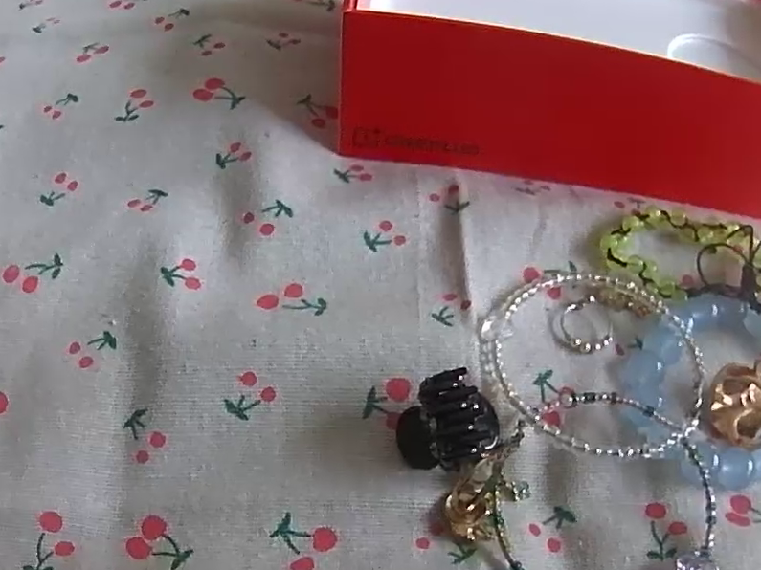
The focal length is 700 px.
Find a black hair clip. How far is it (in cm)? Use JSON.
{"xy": [453, 423], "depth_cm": 16.1}
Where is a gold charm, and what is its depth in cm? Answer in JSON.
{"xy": [750, 402], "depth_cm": 17.7}
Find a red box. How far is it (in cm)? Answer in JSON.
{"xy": [448, 74], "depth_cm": 19.1}
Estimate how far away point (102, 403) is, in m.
0.18
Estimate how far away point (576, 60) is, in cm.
17.9
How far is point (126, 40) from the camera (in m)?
0.25
